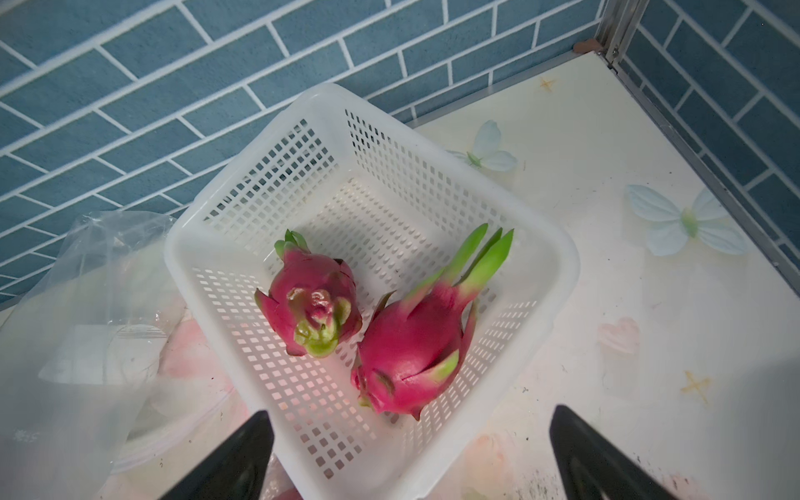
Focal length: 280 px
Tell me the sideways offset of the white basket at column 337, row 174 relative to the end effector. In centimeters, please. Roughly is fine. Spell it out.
Ten centimetres left.
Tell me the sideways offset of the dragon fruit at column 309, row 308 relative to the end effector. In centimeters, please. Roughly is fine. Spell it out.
Nine centimetres left.
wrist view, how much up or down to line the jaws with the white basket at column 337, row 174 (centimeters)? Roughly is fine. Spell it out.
One centimetre up.
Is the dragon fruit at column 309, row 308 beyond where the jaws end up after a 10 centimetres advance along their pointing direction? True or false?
True.
